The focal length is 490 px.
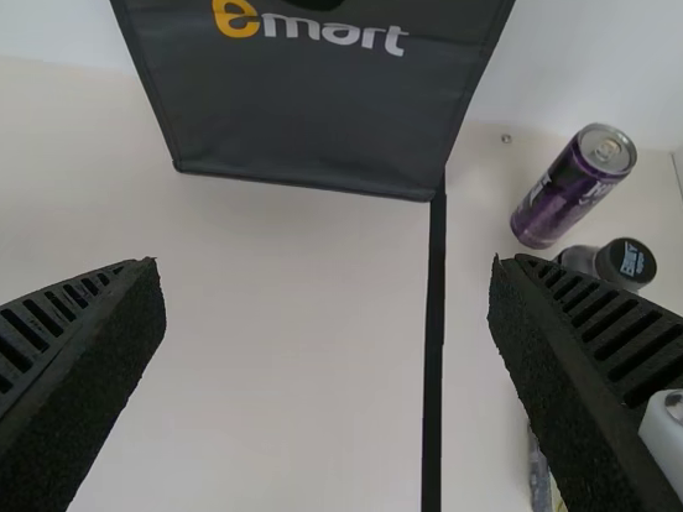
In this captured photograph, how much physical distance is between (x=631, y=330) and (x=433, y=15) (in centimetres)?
32.7

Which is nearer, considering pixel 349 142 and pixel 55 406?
pixel 55 406

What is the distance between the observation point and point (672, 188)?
0.587 meters

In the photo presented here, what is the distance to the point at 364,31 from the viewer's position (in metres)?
0.369

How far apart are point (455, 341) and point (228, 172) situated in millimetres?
303

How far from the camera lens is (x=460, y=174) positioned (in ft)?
1.869

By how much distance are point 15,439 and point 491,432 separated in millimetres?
450

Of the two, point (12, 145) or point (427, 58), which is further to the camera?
point (12, 145)

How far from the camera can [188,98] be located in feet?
1.461

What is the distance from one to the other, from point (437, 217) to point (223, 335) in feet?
0.857

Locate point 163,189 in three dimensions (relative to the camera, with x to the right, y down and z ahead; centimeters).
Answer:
(-19.2, -7.2, 53.2)

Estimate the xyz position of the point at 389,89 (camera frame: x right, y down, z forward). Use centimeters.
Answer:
(4.2, -14.7, 42.4)

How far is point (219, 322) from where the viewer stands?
476 mm

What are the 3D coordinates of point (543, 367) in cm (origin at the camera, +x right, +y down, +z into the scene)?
(3.5, 2.0, 8.4)

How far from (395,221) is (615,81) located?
293 millimetres

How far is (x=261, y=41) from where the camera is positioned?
389mm

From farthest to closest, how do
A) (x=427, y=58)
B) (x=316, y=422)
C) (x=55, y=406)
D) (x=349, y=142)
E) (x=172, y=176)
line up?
(x=172, y=176) → (x=349, y=142) → (x=316, y=422) → (x=427, y=58) → (x=55, y=406)

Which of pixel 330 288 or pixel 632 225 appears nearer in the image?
pixel 330 288

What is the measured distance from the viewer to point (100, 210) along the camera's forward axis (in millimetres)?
516

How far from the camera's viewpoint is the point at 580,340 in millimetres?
82

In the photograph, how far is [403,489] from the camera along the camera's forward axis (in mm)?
428

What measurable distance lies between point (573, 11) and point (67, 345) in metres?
0.522

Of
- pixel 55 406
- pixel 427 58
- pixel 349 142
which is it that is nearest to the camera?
pixel 55 406
